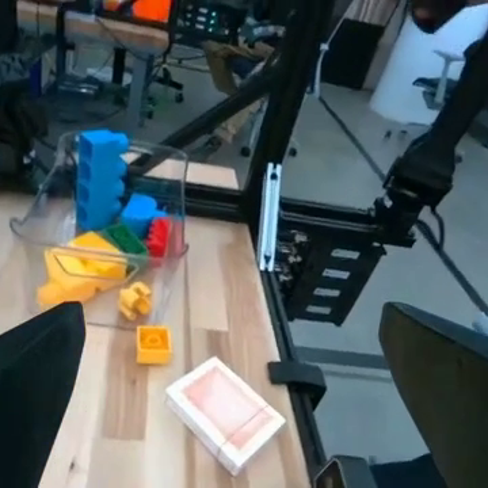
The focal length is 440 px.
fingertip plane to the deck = 22.5 cm.
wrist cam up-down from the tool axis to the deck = Down 21.6 cm.
